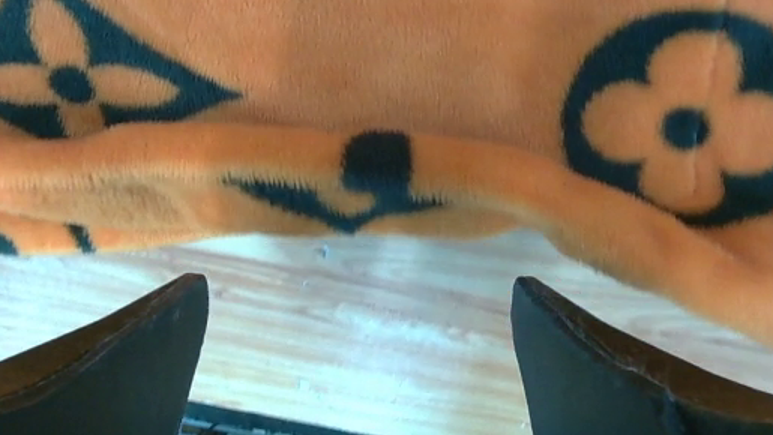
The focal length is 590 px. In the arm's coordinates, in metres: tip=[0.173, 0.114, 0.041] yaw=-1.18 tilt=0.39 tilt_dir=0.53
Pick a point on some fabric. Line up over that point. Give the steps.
Fabric: pixel (602, 54)
Going straight down, the gripper lands at: (367, 231)
Error right in the image ≈ 0.055 m
Error up in the image ≈ 0.057 m
Image right, in the arm's axes = (cos(yaw), sin(yaw)) = (cos(-1.18), sin(-1.18)) = (0.381, -0.925)
Image up, in the arm's axes = (-sin(yaw), cos(yaw)) = (0.925, 0.381)
Move = error right * image right + error up * image up = 0.055 * (0.381, -0.925) + 0.057 * (0.925, 0.381) = (0.074, -0.029) m
Goal = tip + move = (0.173, 0.114) + (0.074, -0.029) = (0.247, 0.085) m
Length of the move = sqrt(0.074^2 + (-0.029)^2) = 0.079 m
Lined up to begin with (within 0.02 m)? 0.079 >= 0.02, so no
